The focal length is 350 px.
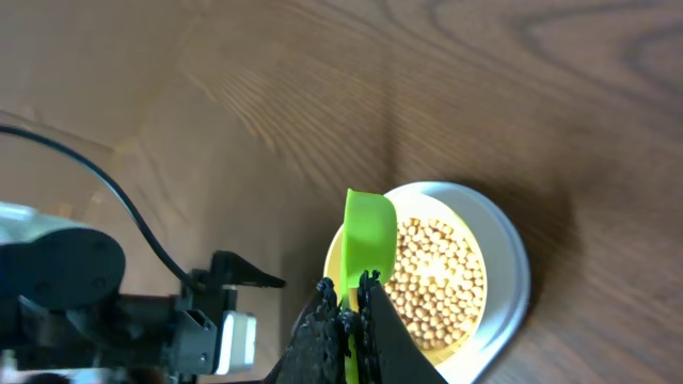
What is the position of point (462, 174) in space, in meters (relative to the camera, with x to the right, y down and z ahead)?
(0.113, -0.014, 0.313)

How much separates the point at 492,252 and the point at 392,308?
191mm

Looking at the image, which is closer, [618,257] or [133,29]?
[618,257]

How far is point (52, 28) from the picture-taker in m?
0.67

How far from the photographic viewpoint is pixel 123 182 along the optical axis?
78.5 cm

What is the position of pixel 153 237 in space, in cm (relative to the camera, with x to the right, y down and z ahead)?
(-13.0, 3.3, 24.1)

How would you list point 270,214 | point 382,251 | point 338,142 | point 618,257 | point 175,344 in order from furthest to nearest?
point 270,214 > point 338,142 > point 175,344 > point 618,257 > point 382,251

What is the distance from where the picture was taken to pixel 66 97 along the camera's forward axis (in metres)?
0.73

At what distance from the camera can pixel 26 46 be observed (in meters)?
0.66

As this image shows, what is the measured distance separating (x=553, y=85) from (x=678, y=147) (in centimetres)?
9.5

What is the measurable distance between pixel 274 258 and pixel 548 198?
298mm

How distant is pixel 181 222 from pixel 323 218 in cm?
30.9

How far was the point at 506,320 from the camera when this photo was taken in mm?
234

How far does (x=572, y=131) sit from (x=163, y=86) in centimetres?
82.5

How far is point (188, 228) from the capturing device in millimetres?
564

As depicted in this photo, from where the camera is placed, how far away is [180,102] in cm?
72.4

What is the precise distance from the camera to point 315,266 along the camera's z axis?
1.259 ft

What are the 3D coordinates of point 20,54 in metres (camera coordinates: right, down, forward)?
(-0.611, -0.261, 0.662)

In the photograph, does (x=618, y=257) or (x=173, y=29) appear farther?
(x=173, y=29)

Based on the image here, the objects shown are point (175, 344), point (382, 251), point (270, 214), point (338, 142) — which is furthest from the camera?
point (270, 214)

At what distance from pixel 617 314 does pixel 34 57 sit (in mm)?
962

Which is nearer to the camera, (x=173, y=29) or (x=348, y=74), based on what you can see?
(x=348, y=74)

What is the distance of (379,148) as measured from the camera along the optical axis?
378mm
